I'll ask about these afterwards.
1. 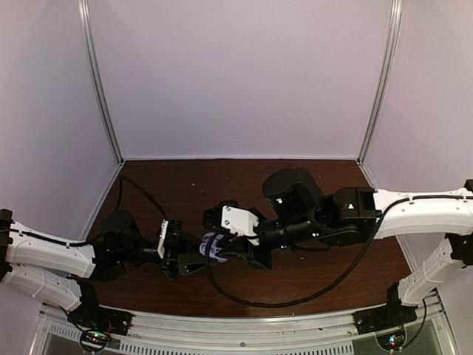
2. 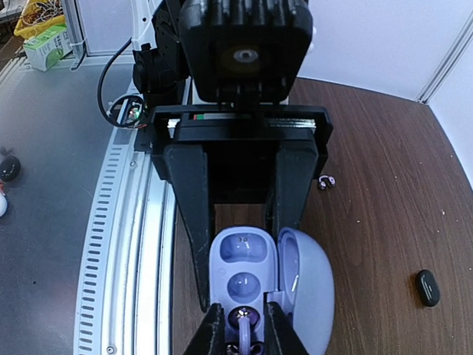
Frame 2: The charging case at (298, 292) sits 78mm from the camera.
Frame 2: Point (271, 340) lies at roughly 68mm from the camera.
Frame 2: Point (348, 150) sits 473mm from the camera.
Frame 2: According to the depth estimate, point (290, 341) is 64mm from the camera.
